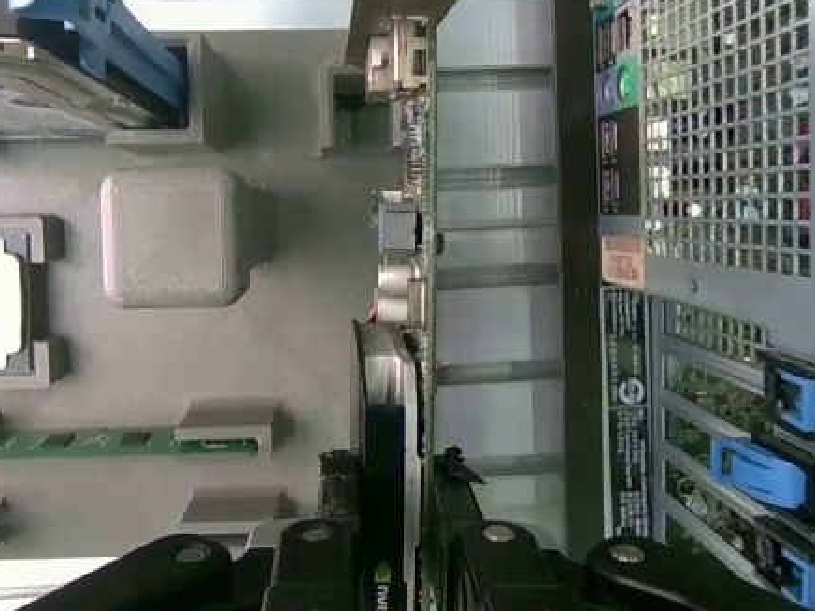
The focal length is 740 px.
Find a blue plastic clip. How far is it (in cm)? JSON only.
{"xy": [763, 475], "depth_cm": 16.9}
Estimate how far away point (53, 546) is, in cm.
29.5
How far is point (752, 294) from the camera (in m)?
0.183
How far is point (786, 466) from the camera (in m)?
0.164
